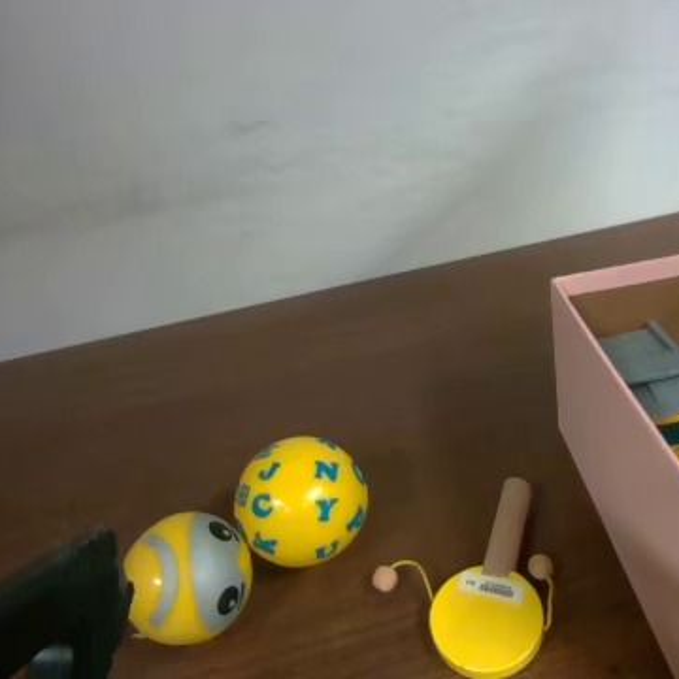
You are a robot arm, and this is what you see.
If a robot correctly reported which side of the ball located at (300, 491) the wooden handle located at (515, 496) is on, what did it report, right or left?
Answer:
Right
If a tool must reach the wooden handle located at (515, 496) from the side not facing the ball located at (300, 491), is that left or right, from the camera's view?
Answer:
Right
